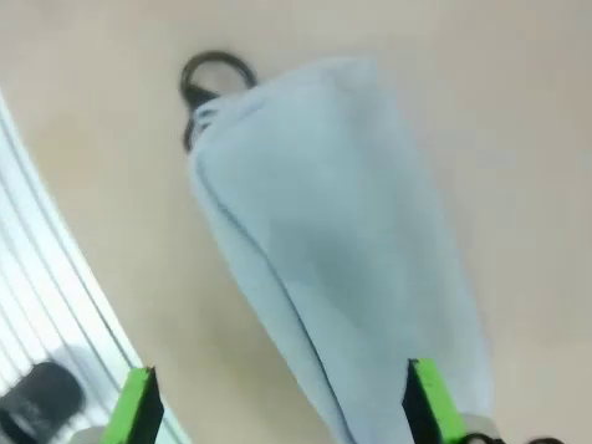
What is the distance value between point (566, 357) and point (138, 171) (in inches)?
11.27

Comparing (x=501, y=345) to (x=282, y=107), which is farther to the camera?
(x=501, y=345)

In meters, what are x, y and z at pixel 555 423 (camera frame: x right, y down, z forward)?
(0.183, 0.134, 0.252)

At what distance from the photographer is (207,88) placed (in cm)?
22.9

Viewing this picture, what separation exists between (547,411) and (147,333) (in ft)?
0.880

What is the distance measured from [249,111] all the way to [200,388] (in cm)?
18.1

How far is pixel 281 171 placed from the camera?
0.165m

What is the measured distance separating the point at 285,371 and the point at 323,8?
0.205m

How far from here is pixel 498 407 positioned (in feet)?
0.825

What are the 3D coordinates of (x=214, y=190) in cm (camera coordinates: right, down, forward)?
(-3.3, -1.3, 17.7)

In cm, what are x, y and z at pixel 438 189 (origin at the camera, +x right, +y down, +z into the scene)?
(7.6, -1.8, 23.2)

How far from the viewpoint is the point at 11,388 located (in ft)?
1.189

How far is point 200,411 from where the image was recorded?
261 millimetres

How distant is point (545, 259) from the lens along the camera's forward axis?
23.4 cm

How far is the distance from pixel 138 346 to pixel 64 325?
0.695ft

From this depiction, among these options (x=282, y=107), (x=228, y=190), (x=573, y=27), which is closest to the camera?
(x=282, y=107)

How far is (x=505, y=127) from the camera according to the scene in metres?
0.224

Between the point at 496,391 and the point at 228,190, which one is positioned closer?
the point at 228,190

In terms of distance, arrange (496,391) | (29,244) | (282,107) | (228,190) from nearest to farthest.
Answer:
(282,107) < (228,190) < (496,391) < (29,244)

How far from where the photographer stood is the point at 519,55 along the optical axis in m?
0.216

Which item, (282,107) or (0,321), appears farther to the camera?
(0,321)

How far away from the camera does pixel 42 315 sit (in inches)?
16.07

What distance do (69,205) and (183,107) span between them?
0.301 ft
